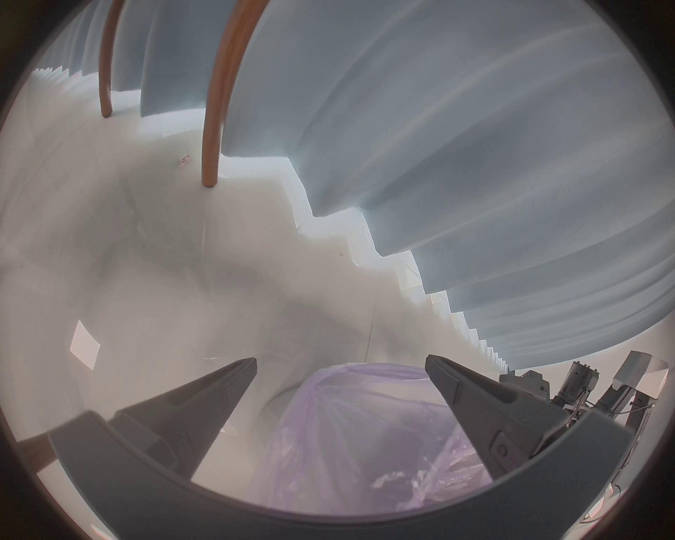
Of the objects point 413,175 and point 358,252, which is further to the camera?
point 358,252

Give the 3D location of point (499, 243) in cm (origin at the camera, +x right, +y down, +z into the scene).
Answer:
(36.1, -6.0, 31.9)

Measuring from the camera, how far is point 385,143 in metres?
0.208

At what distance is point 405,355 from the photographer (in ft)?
1.470

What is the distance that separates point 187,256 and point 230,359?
0.521 ft

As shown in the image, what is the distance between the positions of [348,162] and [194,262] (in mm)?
273

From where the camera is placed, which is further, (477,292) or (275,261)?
(477,292)

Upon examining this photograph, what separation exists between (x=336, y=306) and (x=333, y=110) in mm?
352

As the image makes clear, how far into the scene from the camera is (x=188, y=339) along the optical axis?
0.614ft

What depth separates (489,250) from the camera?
1.114 feet

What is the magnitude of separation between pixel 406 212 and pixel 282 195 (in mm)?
253

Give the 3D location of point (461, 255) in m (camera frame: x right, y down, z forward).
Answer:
(0.304, -0.037, 0.390)

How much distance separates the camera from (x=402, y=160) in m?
0.274

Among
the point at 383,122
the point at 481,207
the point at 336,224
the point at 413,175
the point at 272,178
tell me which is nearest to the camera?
the point at 383,122

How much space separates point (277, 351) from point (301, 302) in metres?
0.093

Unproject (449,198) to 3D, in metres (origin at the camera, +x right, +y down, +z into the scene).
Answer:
(0.182, -0.116, 0.253)

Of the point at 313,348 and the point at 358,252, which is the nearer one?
the point at 313,348

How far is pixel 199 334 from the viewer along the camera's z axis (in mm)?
198

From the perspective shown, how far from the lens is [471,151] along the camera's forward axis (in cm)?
20.6

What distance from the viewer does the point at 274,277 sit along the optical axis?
30.0 cm

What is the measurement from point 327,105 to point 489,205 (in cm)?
30.8

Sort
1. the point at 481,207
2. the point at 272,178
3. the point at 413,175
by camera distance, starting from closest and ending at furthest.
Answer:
the point at 481,207 < the point at 413,175 < the point at 272,178

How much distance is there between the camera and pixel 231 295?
0.244m
